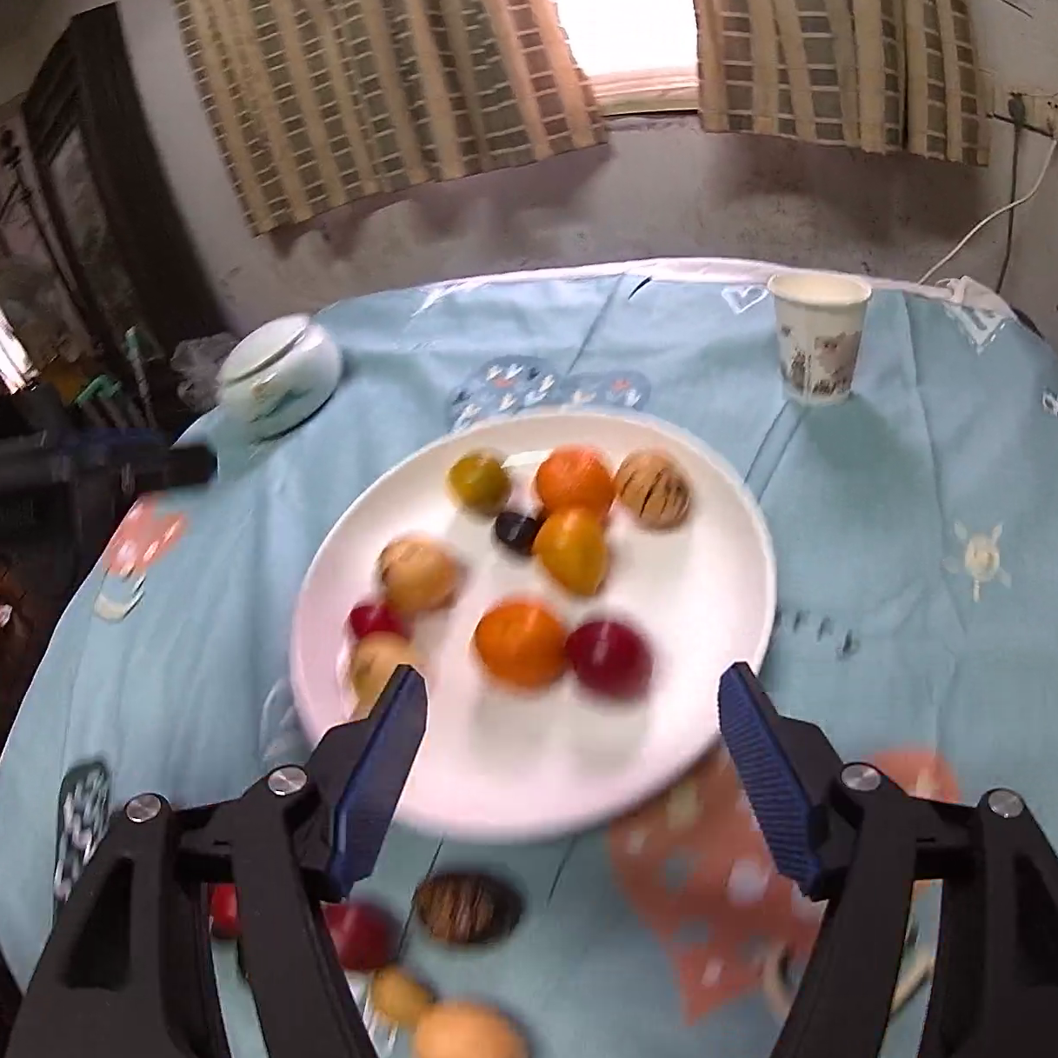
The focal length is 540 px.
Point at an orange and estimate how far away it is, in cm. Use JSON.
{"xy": [575, 481], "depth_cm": 28.2}
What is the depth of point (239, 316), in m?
1.305
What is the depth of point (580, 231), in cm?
93.5
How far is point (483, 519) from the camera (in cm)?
32.7
